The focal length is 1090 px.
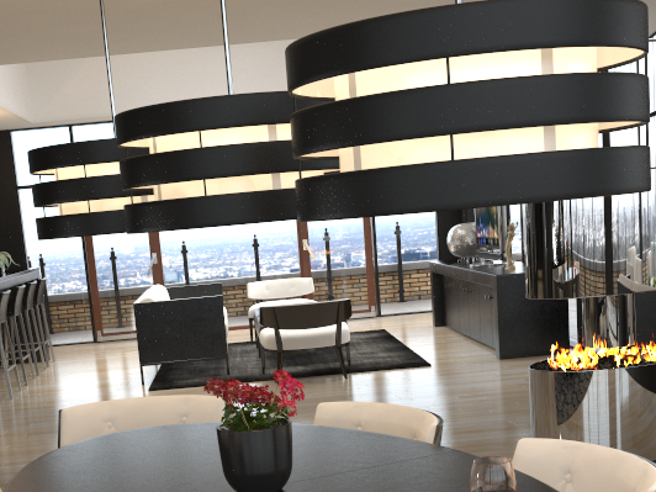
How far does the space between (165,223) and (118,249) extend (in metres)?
11.7

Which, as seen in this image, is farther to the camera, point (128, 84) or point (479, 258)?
point (128, 84)

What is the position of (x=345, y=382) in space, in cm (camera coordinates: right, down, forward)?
(15, 113, 904)

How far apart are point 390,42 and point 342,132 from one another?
0.14 meters

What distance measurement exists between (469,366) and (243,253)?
6.99 meters

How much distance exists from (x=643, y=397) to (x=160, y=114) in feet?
12.8

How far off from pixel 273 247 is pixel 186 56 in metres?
3.54

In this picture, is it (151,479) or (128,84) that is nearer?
(151,479)

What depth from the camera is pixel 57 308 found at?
13847mm

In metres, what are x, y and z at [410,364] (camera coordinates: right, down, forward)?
(0.73, 1.05, 9.70)

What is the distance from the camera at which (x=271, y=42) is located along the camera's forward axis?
13.4m

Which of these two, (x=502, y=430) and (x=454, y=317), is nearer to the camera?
(x=502, y=430)

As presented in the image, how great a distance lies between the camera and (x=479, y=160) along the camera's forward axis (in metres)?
1.49

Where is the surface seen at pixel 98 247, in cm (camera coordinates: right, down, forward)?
(-291, 1, 1380)

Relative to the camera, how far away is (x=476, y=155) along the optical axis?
5.13 ft

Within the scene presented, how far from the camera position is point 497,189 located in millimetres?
1493

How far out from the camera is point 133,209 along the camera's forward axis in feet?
7.89

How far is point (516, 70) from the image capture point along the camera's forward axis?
157 cm

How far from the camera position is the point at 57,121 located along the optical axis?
522 inches

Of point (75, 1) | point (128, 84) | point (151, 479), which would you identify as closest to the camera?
point (151, 479)

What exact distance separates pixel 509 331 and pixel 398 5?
3.20 m

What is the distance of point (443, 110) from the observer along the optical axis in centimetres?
150

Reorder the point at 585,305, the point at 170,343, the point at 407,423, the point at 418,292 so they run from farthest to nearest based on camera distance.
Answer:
1. the point at 418,292
2. the point at 170,343
3. the point at 585,305
4. the point at 407,423
